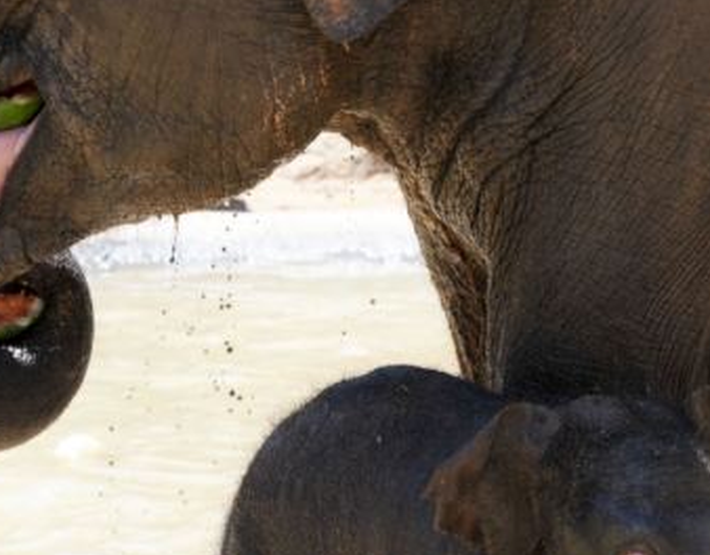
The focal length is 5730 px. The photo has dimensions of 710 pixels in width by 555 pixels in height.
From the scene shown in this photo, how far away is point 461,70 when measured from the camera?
450 inches

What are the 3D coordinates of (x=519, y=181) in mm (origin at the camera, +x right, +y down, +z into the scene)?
(326, -189, 11338)

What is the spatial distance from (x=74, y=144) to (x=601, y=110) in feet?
3.35

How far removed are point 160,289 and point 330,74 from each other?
59.6 feet

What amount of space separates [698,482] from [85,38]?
151 centimetres

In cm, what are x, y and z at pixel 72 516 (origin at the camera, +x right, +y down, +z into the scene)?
(-92, 77, 1859)

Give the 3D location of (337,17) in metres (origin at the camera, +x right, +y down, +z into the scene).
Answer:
(-0.03, -0.49, 10.85)

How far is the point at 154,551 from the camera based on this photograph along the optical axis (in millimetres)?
17635

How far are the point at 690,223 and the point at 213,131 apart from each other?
938 mm

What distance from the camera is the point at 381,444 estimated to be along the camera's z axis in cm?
1104

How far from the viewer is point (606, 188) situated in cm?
1102

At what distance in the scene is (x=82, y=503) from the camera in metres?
19.0

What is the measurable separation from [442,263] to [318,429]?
1.72m

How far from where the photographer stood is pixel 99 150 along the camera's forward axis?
1094 centimetres

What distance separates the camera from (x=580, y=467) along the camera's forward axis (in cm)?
1045

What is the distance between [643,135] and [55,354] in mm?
1283

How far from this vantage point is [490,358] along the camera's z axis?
462 inches

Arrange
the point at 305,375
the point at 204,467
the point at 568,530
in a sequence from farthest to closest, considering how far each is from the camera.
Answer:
1. the point at 305,375
2. the point at 204,467
3. the point at 568,530

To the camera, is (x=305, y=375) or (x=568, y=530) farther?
(x=305, y=375)

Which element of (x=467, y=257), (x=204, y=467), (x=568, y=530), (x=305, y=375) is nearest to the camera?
(x=568, y=530)

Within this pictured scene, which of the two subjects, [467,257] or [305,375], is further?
[305,375]

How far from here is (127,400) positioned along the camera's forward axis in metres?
23.2

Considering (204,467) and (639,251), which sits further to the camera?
(204,467)
